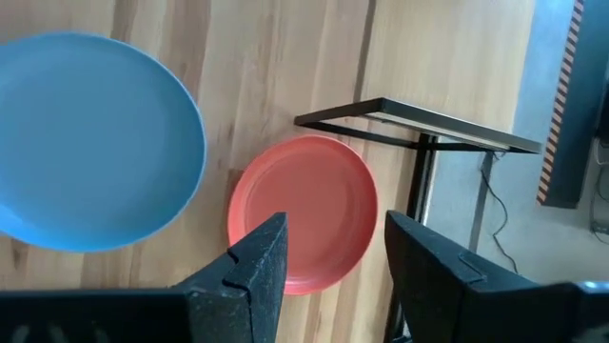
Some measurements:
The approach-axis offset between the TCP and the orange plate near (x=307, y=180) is 0.27 meters.
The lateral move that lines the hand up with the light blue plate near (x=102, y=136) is 0.22 meters left.
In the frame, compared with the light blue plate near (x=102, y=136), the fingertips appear lower.
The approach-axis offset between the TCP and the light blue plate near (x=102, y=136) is 0.20 meters.
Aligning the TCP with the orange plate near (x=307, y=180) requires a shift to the left.
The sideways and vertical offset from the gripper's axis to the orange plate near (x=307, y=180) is 0.01 meters left and 0.09 meters down.
